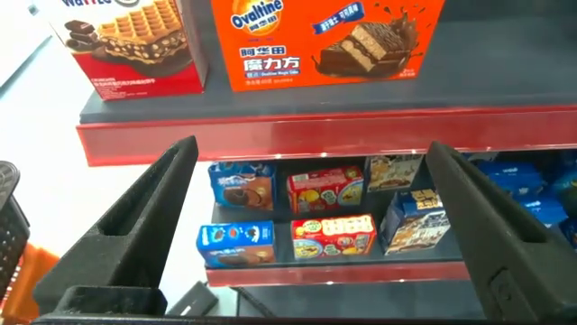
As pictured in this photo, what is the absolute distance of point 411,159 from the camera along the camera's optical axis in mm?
611

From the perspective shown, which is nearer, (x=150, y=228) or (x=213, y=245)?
(x=150, y=228)

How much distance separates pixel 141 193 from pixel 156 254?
0.064 ft

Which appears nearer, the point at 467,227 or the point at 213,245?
the point at 467,227

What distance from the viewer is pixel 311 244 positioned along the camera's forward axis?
0.561 metres

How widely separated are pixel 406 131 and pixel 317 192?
359 millimetres

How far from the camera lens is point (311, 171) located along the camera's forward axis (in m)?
0.616

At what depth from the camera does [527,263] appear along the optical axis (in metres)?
0.072

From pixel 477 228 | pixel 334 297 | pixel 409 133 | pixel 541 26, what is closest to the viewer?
pixel 477 228

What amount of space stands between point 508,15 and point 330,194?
40.1 cm

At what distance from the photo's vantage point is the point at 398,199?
1.644ft

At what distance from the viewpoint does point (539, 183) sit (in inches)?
21.28

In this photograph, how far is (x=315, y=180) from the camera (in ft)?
1.976

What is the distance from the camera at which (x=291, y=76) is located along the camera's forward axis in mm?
263

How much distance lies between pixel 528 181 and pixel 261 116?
552 mm

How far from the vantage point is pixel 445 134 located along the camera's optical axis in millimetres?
267

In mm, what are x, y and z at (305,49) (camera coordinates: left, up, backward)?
(-12, 95, -242)

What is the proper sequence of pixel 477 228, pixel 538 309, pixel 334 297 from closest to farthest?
pixel 538 309 → pixel 477 228 → pixel 334 297

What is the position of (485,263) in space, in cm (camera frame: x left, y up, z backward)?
(-5.9, -3.0, -8.8)

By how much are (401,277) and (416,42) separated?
0.497 metres

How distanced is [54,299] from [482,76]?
34.4cm

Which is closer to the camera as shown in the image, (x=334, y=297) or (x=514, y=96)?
(x=514, y=96)

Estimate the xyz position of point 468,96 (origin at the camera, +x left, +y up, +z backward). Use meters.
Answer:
(-0.161, 0.062, -0.265)
